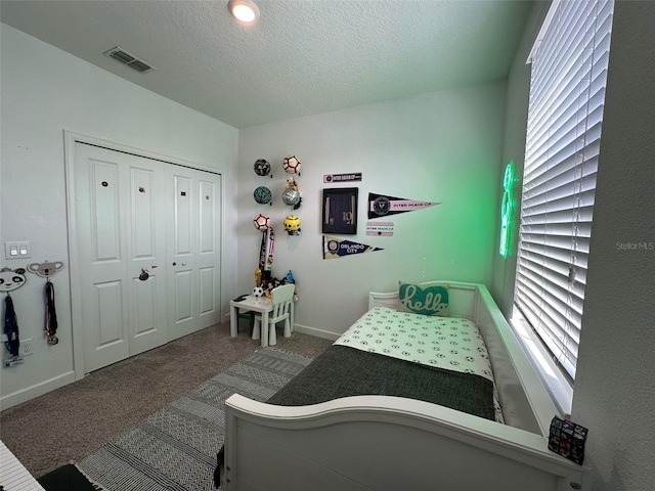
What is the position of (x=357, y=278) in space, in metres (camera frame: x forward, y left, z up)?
(2.79, -0.33, -0.37)

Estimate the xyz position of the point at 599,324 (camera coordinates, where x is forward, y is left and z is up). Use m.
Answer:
(0.55, -0.58, -0.17)

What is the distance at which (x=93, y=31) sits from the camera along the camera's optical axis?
1717 mm

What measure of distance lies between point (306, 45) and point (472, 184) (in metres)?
1.77

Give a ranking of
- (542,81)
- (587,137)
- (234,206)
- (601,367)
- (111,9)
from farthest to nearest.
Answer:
(234,206) > (111,9) > (542,81) > (587,137) > (601,367)

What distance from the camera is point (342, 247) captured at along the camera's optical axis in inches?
112

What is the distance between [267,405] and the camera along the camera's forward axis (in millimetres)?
870

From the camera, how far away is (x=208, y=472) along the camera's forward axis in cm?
136

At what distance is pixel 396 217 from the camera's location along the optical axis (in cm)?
260

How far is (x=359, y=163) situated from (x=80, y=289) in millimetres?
2761

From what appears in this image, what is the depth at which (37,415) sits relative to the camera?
1.69 meters

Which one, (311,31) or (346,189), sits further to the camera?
(346,189)

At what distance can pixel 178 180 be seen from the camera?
2754 mm

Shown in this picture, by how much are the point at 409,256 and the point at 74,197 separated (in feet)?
9.64

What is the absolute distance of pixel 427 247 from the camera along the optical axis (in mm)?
2488

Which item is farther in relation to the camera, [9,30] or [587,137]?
[9,30]

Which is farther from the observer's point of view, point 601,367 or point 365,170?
point 365,170

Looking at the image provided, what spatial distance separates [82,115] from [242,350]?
96.9 inches

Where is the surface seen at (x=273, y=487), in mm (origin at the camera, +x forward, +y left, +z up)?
(860, 182, -819)

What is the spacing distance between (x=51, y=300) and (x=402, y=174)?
311 centimetres

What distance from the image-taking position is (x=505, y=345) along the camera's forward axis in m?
1.15

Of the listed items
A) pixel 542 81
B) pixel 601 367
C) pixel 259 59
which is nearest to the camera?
pixel 601 367

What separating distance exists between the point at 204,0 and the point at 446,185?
221 cm
